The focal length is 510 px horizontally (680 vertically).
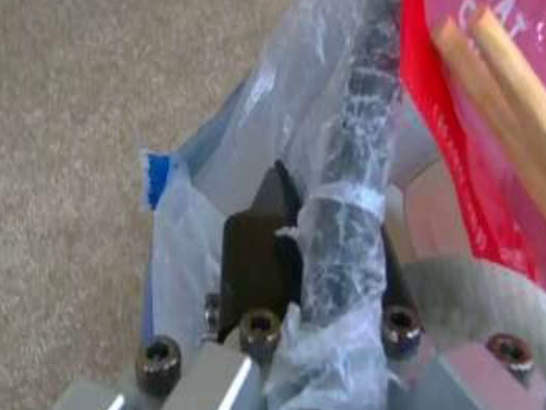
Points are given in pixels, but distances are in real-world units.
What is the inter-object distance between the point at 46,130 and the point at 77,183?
0.047 meters

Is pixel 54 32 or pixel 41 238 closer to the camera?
pixel 41 238

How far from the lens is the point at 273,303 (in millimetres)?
112

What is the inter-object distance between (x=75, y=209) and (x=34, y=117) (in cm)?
7.8

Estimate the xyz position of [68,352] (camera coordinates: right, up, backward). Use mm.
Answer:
(-149, -80, -366)

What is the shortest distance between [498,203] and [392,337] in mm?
38

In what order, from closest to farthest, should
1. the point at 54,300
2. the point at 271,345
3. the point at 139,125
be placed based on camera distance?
1. the point at 271,345
2. the point at 54,300
3. the point at 139,125

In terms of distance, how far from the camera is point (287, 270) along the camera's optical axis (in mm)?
119

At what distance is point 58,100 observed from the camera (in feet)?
1.454

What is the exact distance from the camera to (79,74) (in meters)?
0.458

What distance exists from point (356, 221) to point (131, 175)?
13.75 inches

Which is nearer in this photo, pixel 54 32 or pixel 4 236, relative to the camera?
pixel 4 236

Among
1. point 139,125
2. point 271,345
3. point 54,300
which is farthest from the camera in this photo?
point 139,125

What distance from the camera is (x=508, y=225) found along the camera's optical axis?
121 millimetres

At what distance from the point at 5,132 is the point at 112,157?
0.089m

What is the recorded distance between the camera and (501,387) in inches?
3.26

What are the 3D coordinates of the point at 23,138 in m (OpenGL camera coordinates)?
(-0.210, 0.042, -0.421)

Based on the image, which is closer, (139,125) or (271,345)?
(271,345)

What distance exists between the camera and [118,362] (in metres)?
0.373

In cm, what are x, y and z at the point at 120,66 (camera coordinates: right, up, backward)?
(-14.2, 9.7, -47.2)

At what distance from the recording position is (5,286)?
37.2 centimetres

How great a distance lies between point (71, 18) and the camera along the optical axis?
0.479m
